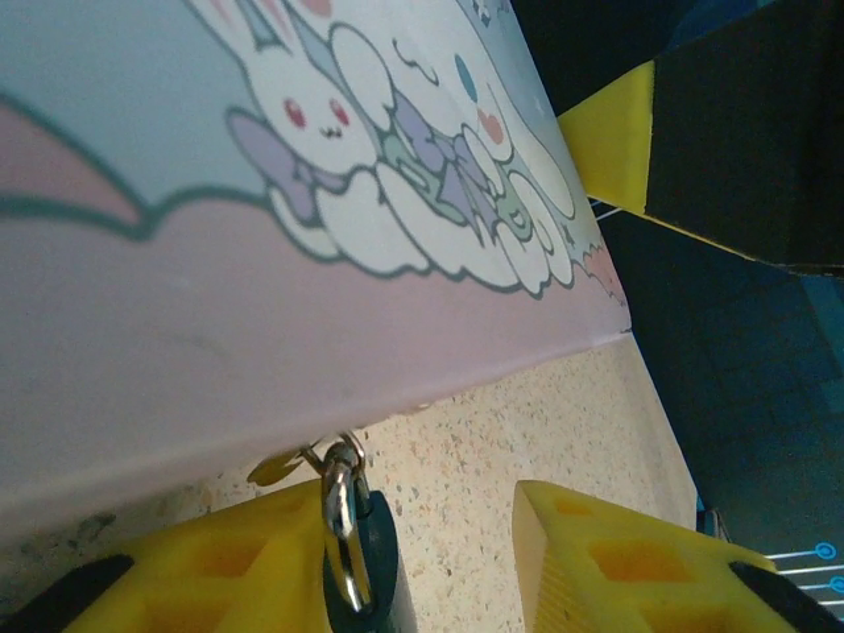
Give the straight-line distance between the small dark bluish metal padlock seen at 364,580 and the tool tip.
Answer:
My estimate: 2.0 cm.
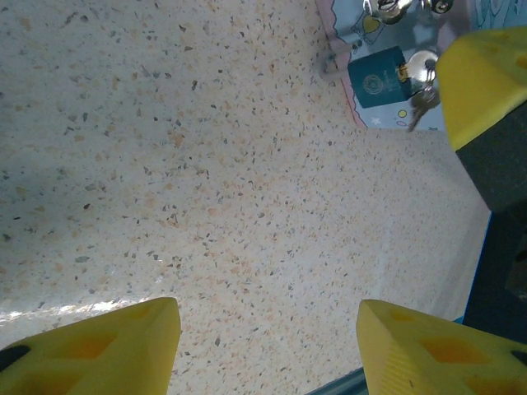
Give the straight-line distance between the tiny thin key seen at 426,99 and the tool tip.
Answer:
My estimate: 13.8 cm.
